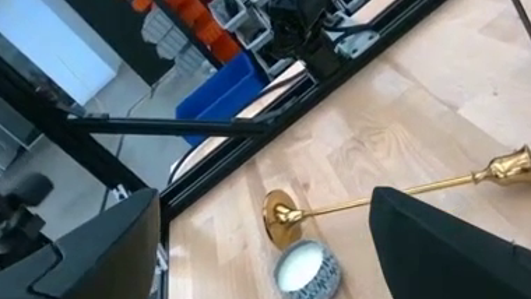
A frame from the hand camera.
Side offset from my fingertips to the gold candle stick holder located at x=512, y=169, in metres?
right: 0.217 m

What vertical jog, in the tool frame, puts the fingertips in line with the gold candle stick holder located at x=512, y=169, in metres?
down: 0.097 m

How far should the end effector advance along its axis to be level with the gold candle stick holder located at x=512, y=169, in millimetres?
221 mm

